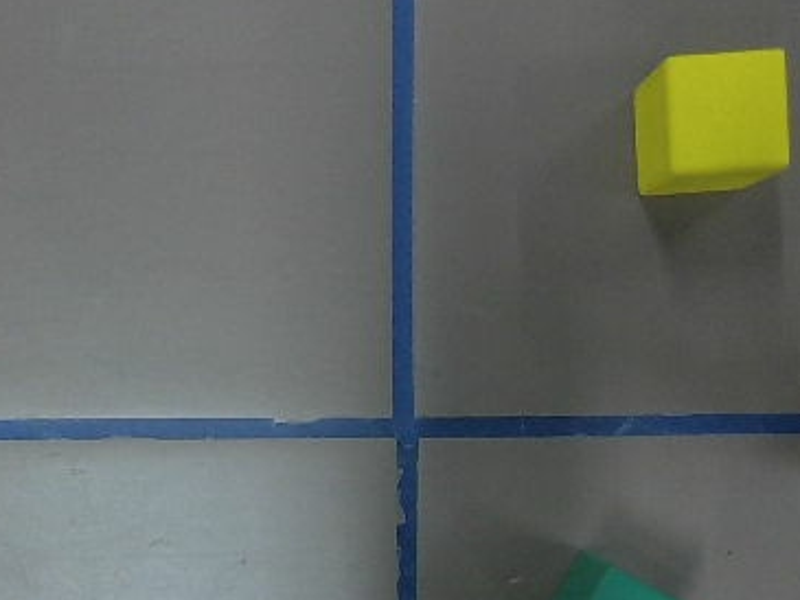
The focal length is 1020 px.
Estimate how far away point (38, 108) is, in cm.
47.7
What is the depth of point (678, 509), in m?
0.483
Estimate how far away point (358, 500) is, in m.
0.486
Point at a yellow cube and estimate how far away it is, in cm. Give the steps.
Pixel: (711, 110)
Opposite edges: (636, 127), (787, 117)
Size in pixels = √((787 − 636)² + (127 − 117)²) = 151 px
Real size ≈ 6.2 cm
Distance from the camera = focal length × real size / size in pixels = 1020 × 6.2 / 151 = 41.9 cm
